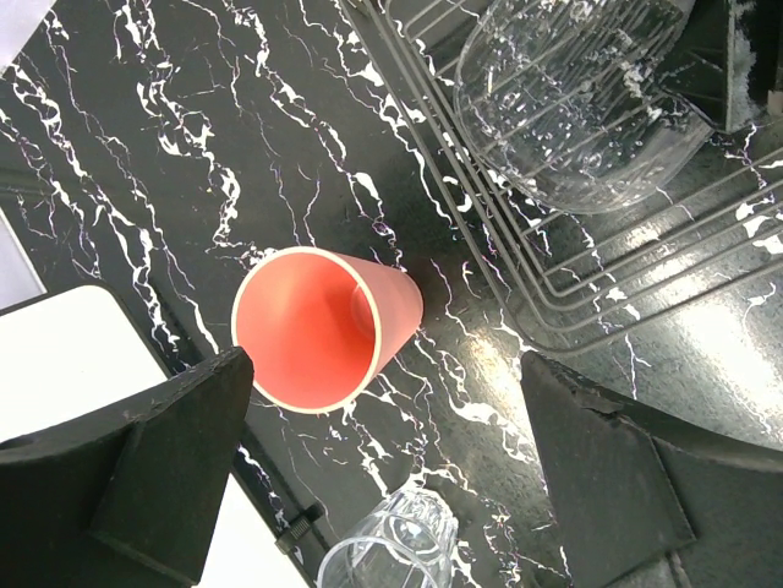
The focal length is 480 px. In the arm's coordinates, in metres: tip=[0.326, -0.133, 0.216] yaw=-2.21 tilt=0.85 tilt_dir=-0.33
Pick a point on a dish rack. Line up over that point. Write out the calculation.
Dish rack: at (578, 282)
Where the gripper would land: (483, 309)
Gap right in the image ~ 0.063 m
Gap up in the image ~ 0.021 m
Image right, in the arm's axes = (cos(yaw), sin(yaw)) = (cos(-2.21), sin(-2.21)) = (-0.597, -0.803)
Image up, in the arm's axes = (-sin(yaw), cos(yaw)) = (0.803, -0.597)
Move = gap right * image right + gap up * image up = 0.063 * (-0.597, -0.803) + 0.021 * (0.803, -0.597) = (-0.021, -0.063) m
Goal = tip + move = (0.326, -0.133) + (-0.021, -0.063) = (0.305, -0.196) m
Distance to move = sqrt((-0.021)**2 + (-0.063)**2) = 0.066 m
Lined up to begin with (within 0.02 m)? 0.066 >= 0.02, so no
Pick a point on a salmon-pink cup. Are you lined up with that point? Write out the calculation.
Salmon-pink cup: at (322, 317)
Where the gripper would land: (483, 309)
Gap right in the image ~ -0.108 m
Gap up in the image ~ -0.008 m
Image right, in the arm's axes = (cos(yaw), sin(yaw)) = (cos(-2.21), sin(-2.21)) = (-0.597, -0.803)
Image up, in the arm's axes = (-sin(yaw), cos(yaw)) = (0.803, -0.597)
Move = gap right * image right + gap up * image up = -0.108 * (-0.597, -0.803) + (-0.008) * (0.803, -0.597) = (0.058, 0.092) m
Goal = tip + move = (0.326, -0.133) + (0.058, 0.092) = (0.384, -0.041) m
Distance to move = sqrt(0.058**2 + 0.092**2) = 0.109 m
Lined up (within 0.02 m)? 0.109 >= 0.02, so no
